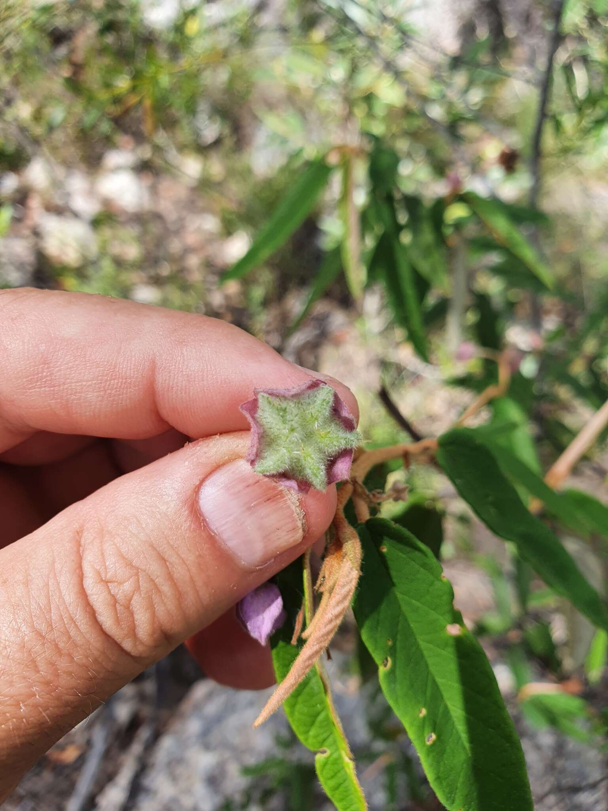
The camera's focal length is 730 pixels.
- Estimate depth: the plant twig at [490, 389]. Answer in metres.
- 0.163 metres, roughly.
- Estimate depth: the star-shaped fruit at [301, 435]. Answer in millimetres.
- It's roughly 93 millimetres from the lens.
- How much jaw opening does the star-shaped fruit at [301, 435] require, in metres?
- Something like 0.015 metres.
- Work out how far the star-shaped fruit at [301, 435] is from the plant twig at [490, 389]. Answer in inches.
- 3.2 inches
